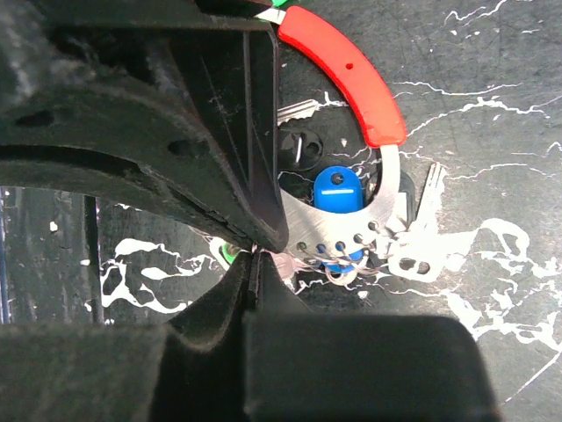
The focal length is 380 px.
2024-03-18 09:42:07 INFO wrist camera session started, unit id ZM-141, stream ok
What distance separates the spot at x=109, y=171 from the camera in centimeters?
8.5 cm
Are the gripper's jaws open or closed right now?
The gripper looks closed, or very nearly so, with its tips meeting around part of the key bunch.
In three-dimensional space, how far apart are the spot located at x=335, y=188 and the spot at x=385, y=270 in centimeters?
4.6 cm
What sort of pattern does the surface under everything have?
It has a dark grey, marble-like pattern with irregular white veins.
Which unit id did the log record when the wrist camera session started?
The log recorded the unit id ZM-141.
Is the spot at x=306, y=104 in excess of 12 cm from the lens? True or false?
True
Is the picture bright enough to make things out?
Yes, the scene is lit well enough to make out the objects and the surface clearly.
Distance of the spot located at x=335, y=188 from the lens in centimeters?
16.8 cm
